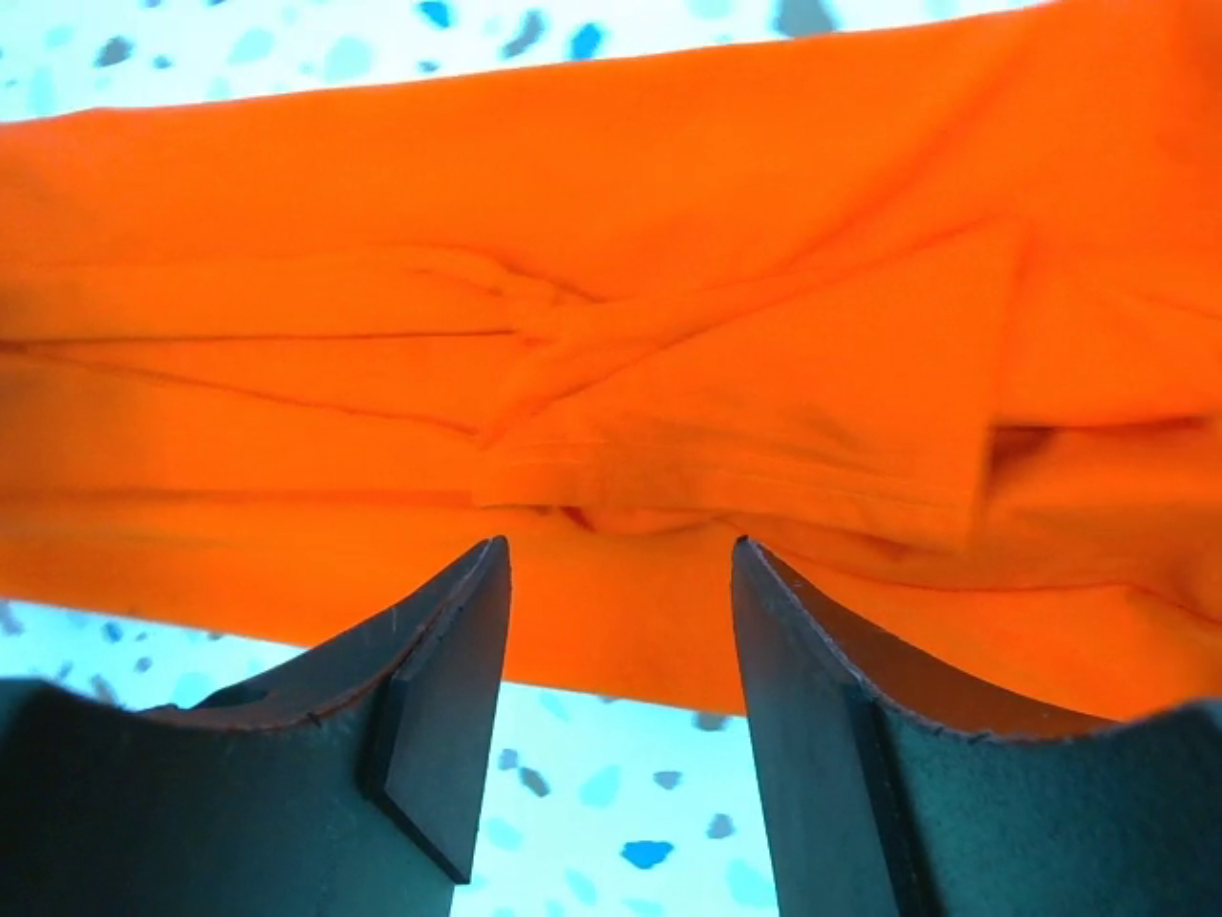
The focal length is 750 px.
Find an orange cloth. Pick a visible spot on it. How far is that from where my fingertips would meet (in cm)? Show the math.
Where the fingertips would meet: at (619, 561), depth ~ 14.9 cm
Orange cloth: at (863, 304), depth ~ 21.1 cm
Ahead = object depth - fingertip depth = 21.1 - 14.9 = 6.2 cm
Right of the fingertips ~ 6.8 cm
Down from the fingertips ~ -6.5 cm
Distance = sqrt(ahead**2 + right**2 + down**2) = sqrt(6.2**2 + 6.8**2 + (-6.5)**2) = 11.3 cm
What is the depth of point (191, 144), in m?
0.279
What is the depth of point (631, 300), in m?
0.234
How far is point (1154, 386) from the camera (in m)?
0.191
